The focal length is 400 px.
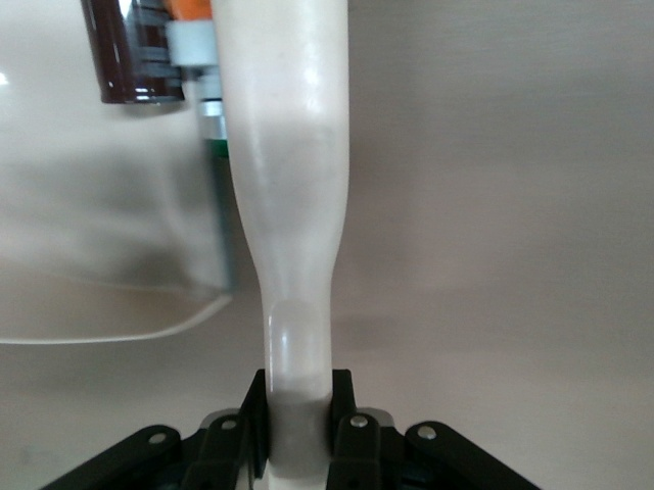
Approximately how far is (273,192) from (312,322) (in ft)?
0.150

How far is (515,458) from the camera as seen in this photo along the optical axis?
221 mm

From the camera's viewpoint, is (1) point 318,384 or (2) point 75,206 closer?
(1) point 318,384

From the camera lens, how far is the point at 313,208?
0.415ft

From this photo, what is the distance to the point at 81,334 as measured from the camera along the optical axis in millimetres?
191

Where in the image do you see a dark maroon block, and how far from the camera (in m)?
[133, 51], 0.134 m

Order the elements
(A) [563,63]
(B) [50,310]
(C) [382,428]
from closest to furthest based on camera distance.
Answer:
(C) [382,428] < (A) [563,63] < (B) [50,310]

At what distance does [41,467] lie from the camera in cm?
26.2

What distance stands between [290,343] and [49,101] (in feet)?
0.489

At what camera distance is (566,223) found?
171 millimetres

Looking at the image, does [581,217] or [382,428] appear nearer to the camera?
[382,428]

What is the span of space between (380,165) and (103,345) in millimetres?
183

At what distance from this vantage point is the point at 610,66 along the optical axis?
0.148 m

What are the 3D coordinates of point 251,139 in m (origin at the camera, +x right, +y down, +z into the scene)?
(-0.024, -0.033, 0.120)

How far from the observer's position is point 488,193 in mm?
170

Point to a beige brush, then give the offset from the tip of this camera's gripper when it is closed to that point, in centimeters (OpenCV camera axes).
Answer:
(286, 153), offset (-0.2, -8.8, -4.3)

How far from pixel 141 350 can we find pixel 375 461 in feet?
0.562

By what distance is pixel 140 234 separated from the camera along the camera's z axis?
190mm

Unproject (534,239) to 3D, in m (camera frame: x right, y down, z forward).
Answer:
(0.091, -0.003, 0.175)
